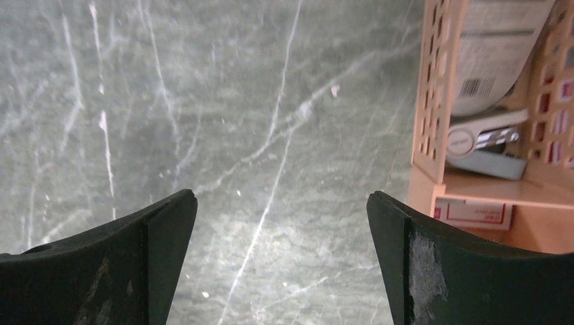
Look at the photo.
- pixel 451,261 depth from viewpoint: 70 mm
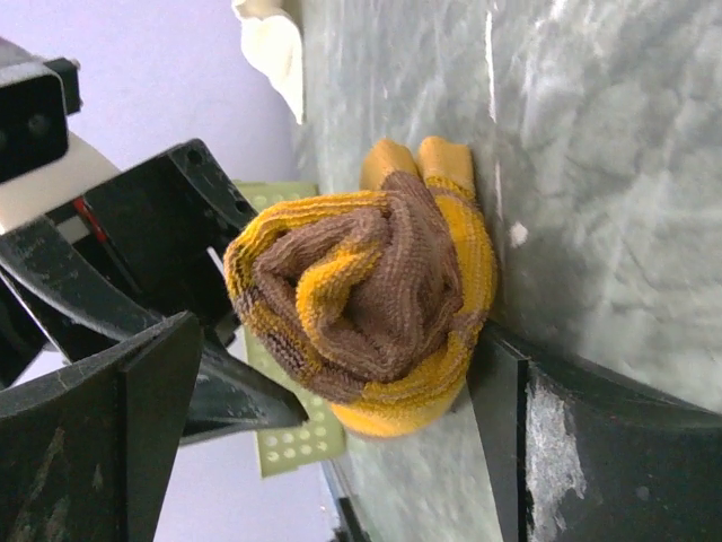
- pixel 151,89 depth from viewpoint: 613 mm
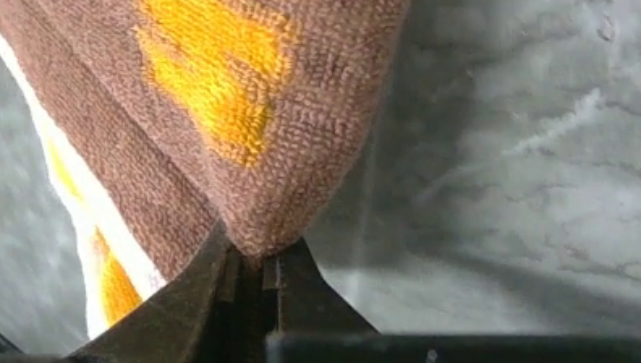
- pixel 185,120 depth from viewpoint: 139 mm
